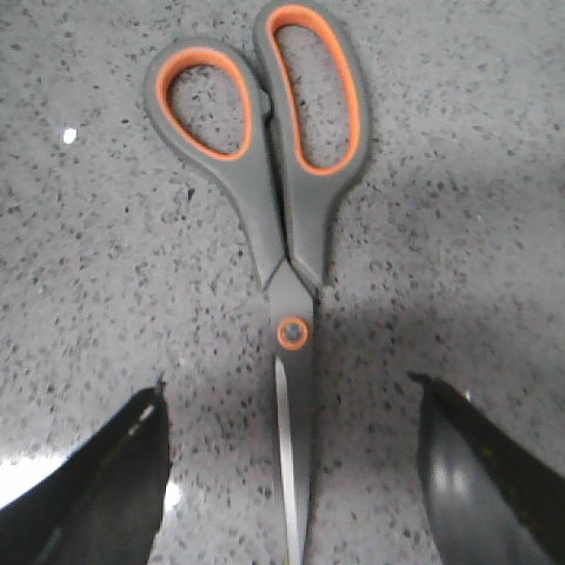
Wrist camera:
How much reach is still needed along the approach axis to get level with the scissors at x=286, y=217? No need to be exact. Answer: 4 inches.
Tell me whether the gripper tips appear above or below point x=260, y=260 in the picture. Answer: Below.
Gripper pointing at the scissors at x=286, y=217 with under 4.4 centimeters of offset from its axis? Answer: Yes.
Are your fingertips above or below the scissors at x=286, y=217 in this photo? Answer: Below.
